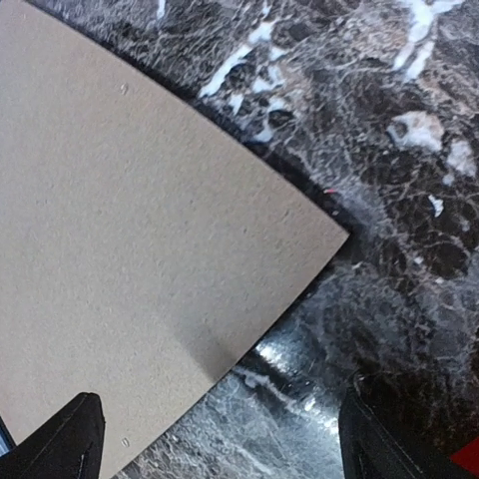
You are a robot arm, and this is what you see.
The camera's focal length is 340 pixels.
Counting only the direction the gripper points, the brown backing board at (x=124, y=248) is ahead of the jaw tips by 0.062 metres.
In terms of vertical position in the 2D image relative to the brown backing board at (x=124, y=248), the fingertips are further down.
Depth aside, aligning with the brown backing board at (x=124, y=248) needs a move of 0.041 metres left and 0.024 metres up.
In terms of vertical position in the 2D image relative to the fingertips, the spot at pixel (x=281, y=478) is further down.
